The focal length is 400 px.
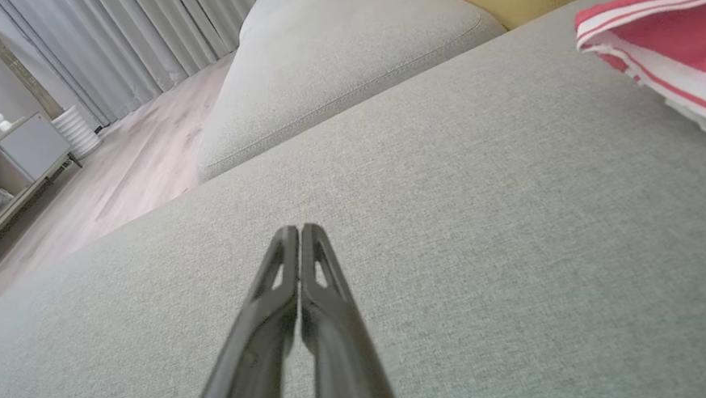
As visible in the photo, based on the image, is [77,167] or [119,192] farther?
[77,167]

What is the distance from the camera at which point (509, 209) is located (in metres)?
0.24

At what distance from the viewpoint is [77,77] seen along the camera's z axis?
11.030 ft

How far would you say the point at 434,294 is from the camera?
0.712ft

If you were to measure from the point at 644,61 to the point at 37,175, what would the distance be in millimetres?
3004

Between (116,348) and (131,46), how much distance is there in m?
3.83

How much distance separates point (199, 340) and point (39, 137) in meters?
3.00

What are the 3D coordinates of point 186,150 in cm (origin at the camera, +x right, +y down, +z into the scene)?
(-82.2, -23.9, 188.5)

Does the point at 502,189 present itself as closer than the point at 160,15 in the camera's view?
Yes

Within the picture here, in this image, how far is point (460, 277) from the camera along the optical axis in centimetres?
21.9

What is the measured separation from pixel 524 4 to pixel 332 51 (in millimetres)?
296

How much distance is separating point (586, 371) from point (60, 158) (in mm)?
3208

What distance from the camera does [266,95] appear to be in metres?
0.69

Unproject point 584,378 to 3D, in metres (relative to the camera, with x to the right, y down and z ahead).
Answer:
(0.091, 0.071, 0.168)

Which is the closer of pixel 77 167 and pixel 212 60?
pixel 77 167

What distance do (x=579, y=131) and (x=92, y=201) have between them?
7.566 feet

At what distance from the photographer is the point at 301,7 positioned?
1.21 meters

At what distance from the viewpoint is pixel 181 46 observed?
11.193 feet

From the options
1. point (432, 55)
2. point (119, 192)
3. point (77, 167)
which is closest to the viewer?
point (432, 55)

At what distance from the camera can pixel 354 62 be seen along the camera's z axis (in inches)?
25.30

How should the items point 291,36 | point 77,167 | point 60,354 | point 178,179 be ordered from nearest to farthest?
point 60,354 < point 291,36 < point 178,179 < point 77,167

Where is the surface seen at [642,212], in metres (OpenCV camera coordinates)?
(0.138, 0.007, 0.209)

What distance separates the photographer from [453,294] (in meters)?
0.21
